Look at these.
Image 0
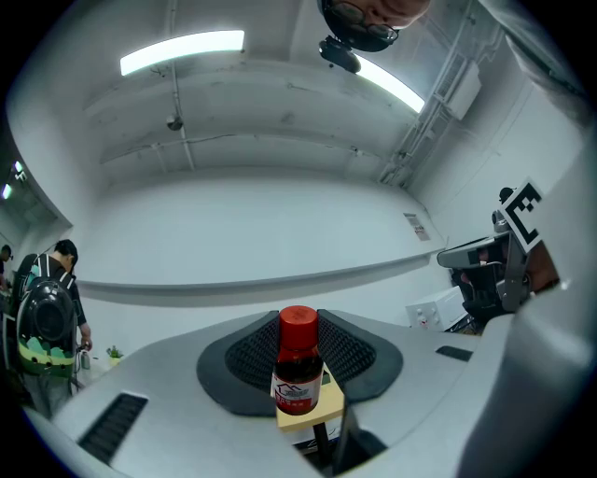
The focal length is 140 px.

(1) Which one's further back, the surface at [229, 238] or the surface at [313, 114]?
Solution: Of the surface at [229, 238] and the surface at [313, 114], the one sitting further away is the surface at [313, 114].
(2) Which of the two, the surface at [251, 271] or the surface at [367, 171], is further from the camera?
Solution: Ranking the surface at [251, 271] and the surface at [367, 171] by depth, the farther comes out as the surface at [367, 171].
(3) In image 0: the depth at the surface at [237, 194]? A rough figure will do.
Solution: The picture puts the surface at [237, 194] at a depth of 1.5 meters.
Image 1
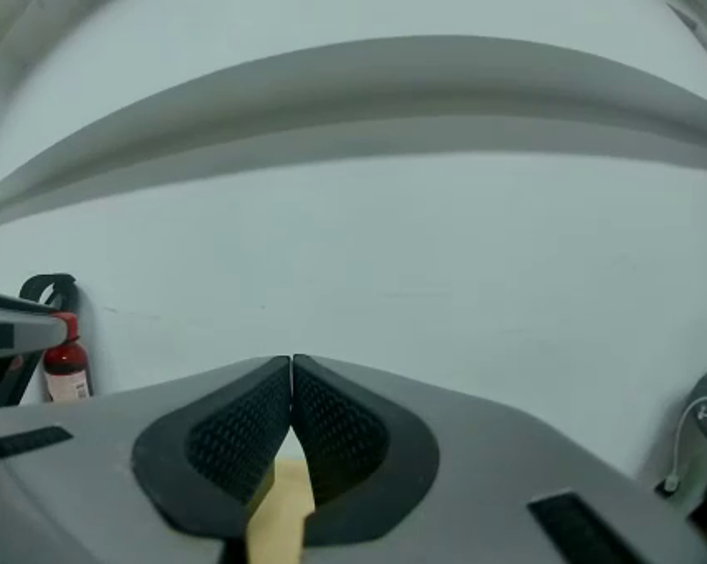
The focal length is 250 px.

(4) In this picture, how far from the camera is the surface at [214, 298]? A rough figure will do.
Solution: The surface at [214, 298] appears at a camera distance of 0.5 meters.
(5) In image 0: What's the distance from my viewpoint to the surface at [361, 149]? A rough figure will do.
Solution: Measured from the camera, the surface at [361, 149] is 1.8 meters away.
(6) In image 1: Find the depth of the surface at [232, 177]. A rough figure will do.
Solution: In camera coordinates, the surface at [232, 177] has a depth of 0.5 meters.
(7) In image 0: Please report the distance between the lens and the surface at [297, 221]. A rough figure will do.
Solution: The range from the camera to the surface at [297, 221] is 1.4 meters.
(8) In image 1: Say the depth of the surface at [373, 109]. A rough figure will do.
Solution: The distance from the camera to the surface at [373, 109] is 0.5 meters.
